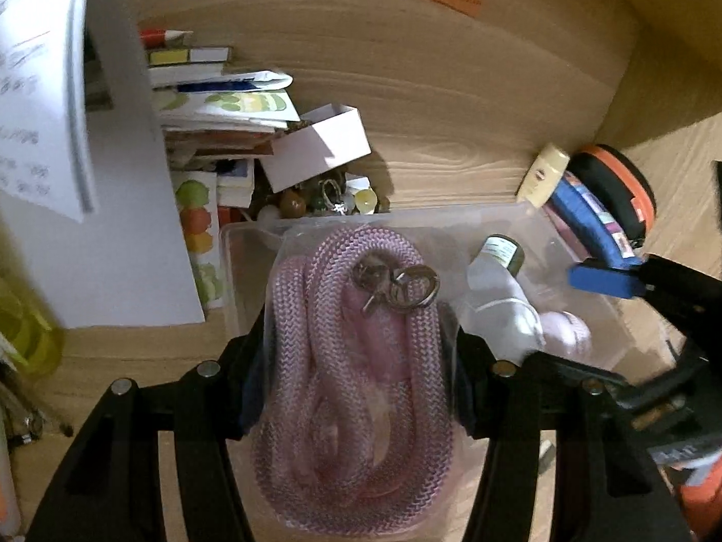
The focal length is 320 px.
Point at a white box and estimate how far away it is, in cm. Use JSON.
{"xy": [322, 142], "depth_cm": 19.8}
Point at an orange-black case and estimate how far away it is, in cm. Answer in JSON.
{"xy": [625, 183], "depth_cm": 30.6}
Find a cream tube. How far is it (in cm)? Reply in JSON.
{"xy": [545, 175], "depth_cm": 35.3}
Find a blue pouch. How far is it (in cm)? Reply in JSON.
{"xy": [594, 219], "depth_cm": 31.6}
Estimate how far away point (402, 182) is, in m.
0.341
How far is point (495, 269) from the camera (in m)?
0.211
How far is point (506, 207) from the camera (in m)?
0.250
